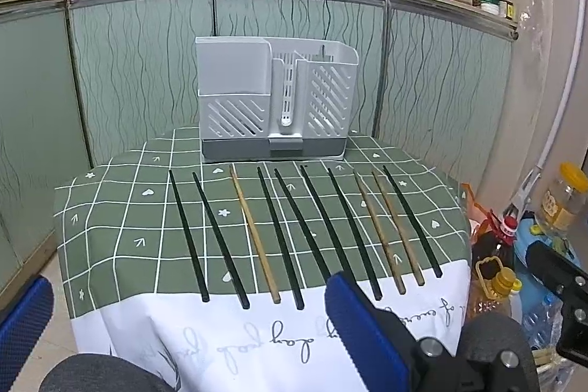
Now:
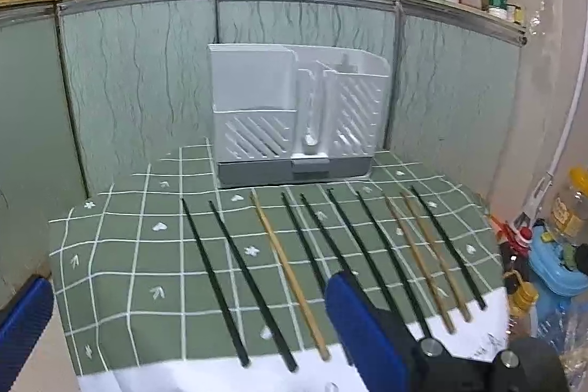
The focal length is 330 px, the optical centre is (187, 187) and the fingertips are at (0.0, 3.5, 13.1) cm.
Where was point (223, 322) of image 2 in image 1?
[192, 266]
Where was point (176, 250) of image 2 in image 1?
[159, 210]
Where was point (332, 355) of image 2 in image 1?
[281, 299]
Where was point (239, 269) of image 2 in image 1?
[211, 226]
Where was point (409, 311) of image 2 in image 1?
[361, 270]
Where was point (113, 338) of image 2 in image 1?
[101, 280]
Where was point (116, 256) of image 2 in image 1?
[109, 214]
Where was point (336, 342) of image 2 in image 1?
[287, 290]
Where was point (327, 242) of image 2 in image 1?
[292, 208]
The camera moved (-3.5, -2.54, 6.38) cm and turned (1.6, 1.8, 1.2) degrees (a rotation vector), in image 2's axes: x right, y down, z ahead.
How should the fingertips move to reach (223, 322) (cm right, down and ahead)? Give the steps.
In image 1: (192, 266)
Lens distortion: too large to triangulate
Estimated depth ≈ 26.7 cm
Right of the camera ≈ 3.1 cm
Down from the camera ≈ 11.6 cm
Offset = (right, down, depth) - fingertips = (3.1, 11.6, 26.7) - (0.0, 3.5, 13.1) = (3.1, 8.1, 13.6) cm
Would closing now pinch that exact spot? no
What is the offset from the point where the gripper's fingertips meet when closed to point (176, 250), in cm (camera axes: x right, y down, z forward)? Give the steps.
In image 1: (159, 210)
Lens distortion: small
Without the rotation = (159, 210) rotated by (-1.6, -1.8, -1.2) degrees = (149, 220)
Disparity in y = 220 - 250 = -30 px
Pixels from centre = 220 - 187 = 33 px
Depth = (focal length · move down - pixels from centre · move ahead) / disparity = (330 · (-2.54) - 33 · 6.38) / (-30) = (-838.2 - 210.54) / (-30) = -1048.74 / (-30) = 35.0 cm
Right of the camera = (x - centre x) · depth / focal length = (176 - 187) · 35.0 / 330 = -1.2 cm
Down from the camera = (y - centre y) · depth / focal length = (250 - 187) · 35.0 / 330 = 6.7 cm
Offset = (right, down, depth) - fingertips = (-1.2, 6.7, 35.0) - (0.0, 3.5, 13.1) = (-1.2, 3.2, 21.9) cm
Would closing now pinch that exact spot? no
